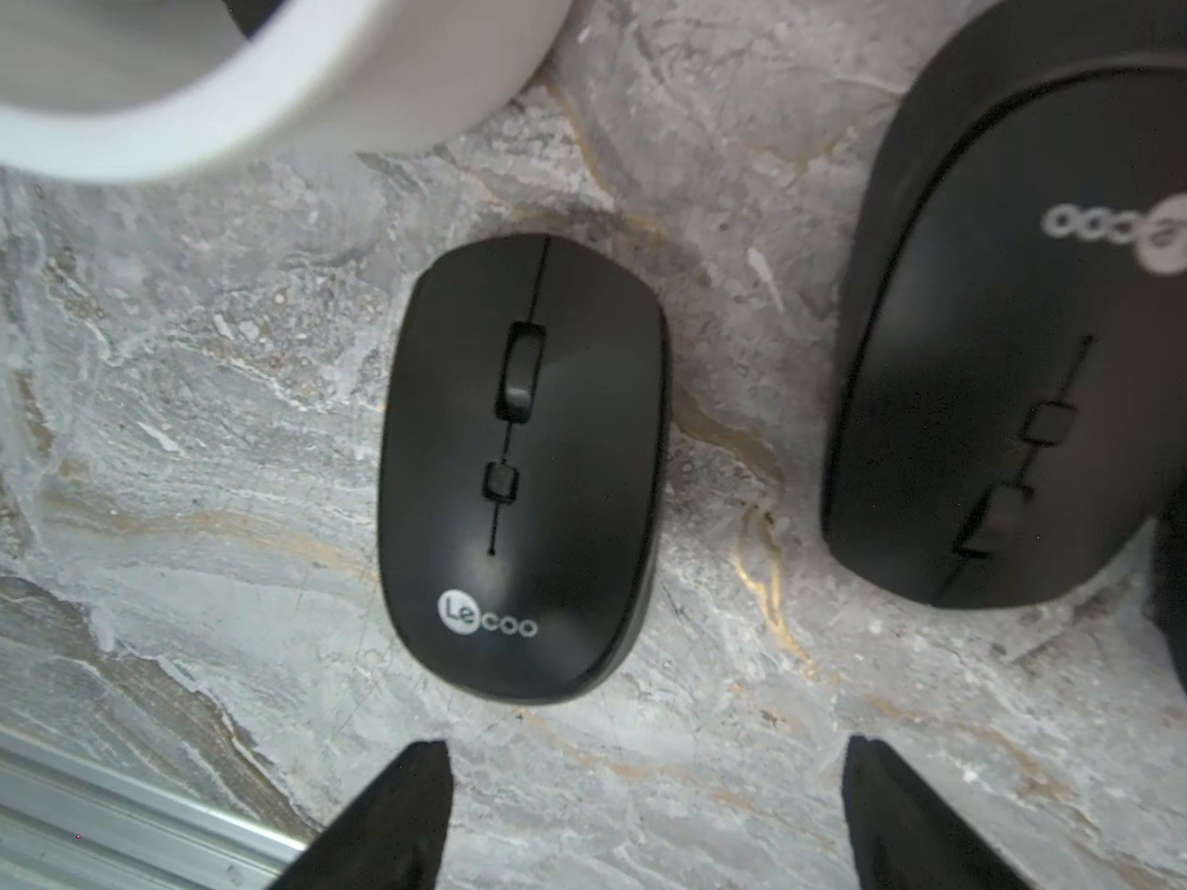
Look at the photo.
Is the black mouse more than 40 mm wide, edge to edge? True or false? true
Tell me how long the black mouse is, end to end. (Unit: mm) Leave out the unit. 88
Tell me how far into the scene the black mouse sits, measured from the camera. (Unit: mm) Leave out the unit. 103
